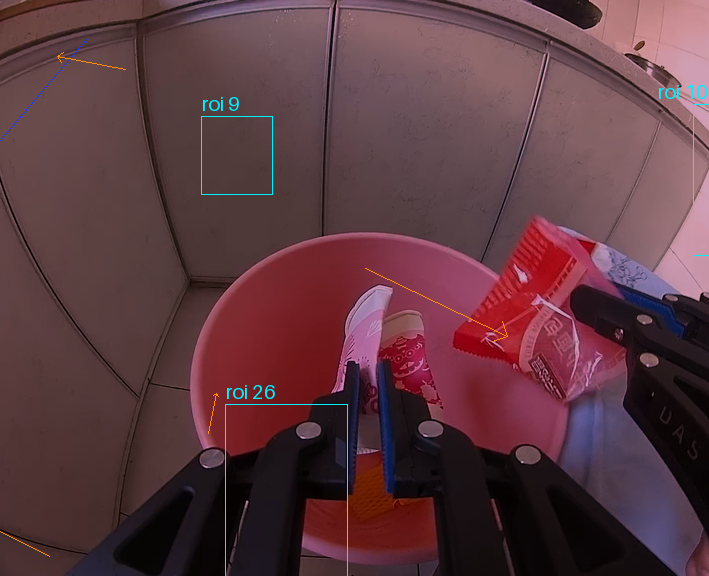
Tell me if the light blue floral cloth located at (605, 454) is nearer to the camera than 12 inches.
yes
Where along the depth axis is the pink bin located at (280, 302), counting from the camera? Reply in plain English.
The pink bin located at (280, 302) lies at roughly 9.2 inches from the camera.
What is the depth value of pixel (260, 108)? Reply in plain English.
The camera sees pixel (260, 108) at a depth of 19.4 inches.
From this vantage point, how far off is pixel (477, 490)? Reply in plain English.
The distance between the camera and pixel (477, 490) comes out to 2.0 inches.
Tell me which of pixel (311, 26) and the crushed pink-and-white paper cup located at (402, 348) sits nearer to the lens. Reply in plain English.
From the camera's viewpoint, the closer of pixel (311, 26) and the crushed pink-and-white paper cup located at (402, 348) is the crushed pink-and-white paper cup located at (402, 348).
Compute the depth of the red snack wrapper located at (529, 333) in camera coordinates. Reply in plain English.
Seen from the camera, the red snack wrapper located at (529, 333) lies at a depth of 5.7 inches.
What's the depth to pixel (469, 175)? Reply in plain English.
From the lens, pixel (469, 175) is about 23.2 inches away.
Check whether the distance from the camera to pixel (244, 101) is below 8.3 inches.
no
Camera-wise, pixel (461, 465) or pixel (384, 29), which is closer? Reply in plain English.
Out of pixel (461, 465) and pixel (384, 29), closest to the camera is pixel (461, 465).
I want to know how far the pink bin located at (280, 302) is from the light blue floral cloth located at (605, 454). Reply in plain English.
The light blue floral cloth located at (605, 454) lies at a distance from the pink bin located at (280, 302) of about 9.9 inches.
